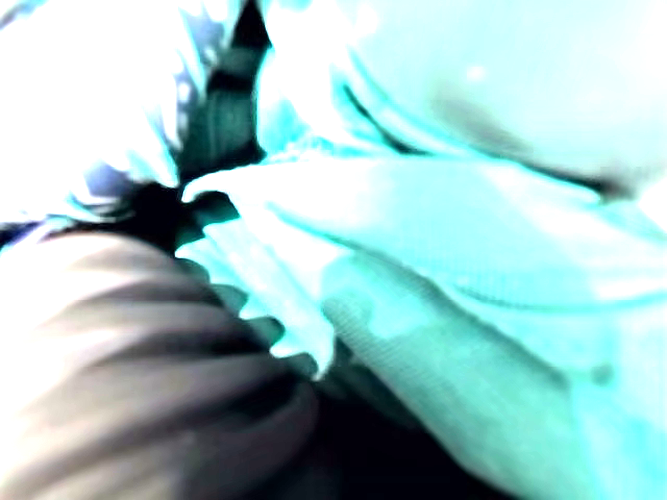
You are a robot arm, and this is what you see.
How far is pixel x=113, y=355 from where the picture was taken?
6.5 cm

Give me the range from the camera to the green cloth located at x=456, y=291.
6.8 cm

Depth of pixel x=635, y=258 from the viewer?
6.1 cm

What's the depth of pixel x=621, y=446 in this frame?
6.0 cm

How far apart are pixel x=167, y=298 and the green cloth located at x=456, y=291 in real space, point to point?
6.9 cm

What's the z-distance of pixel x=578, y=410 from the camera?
6.3 cm

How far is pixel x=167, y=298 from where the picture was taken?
7.9 cm

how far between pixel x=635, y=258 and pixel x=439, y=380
4.6 cm

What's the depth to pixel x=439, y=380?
7.0 cm

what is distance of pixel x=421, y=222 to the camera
6.8 cm

